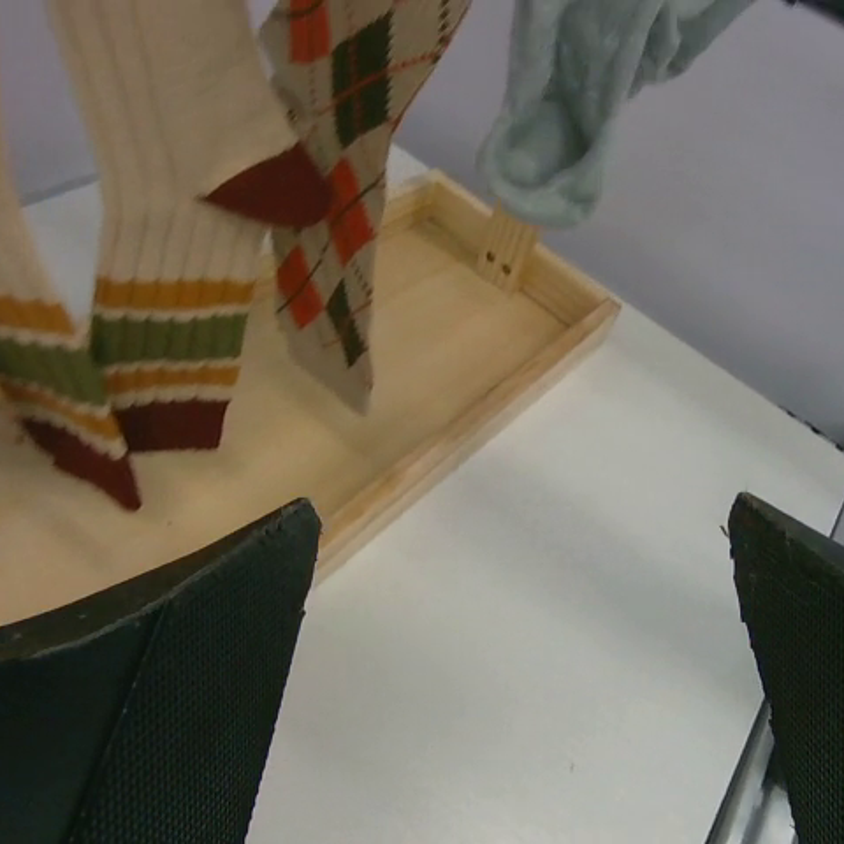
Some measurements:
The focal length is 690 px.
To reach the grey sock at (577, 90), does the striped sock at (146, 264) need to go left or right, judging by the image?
Right.

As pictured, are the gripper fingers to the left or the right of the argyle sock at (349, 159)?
Right.

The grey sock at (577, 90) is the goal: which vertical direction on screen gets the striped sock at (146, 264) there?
Up.

